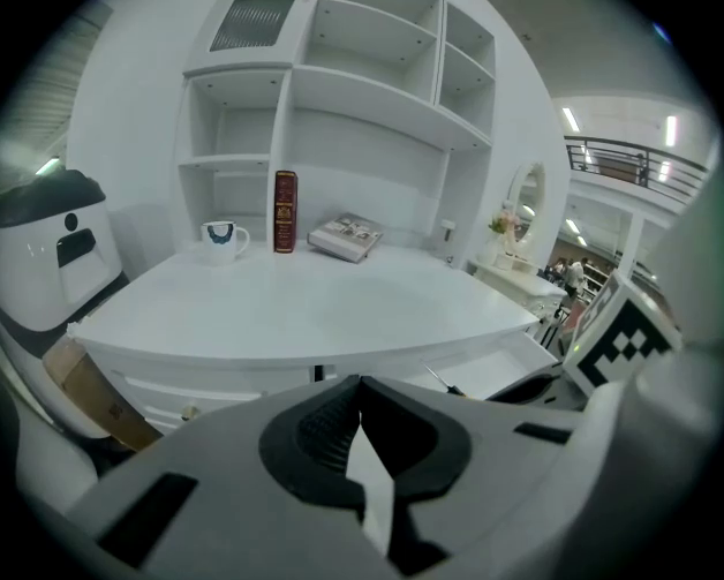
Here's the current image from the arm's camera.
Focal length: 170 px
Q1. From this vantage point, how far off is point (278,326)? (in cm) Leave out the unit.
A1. 20.8

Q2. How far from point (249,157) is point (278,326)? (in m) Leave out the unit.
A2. 0.426

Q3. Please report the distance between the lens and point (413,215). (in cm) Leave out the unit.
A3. 77.5

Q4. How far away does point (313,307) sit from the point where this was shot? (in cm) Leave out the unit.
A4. 26.2

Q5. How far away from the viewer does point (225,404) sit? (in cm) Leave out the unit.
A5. 18.2

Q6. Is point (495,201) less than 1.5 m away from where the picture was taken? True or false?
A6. true

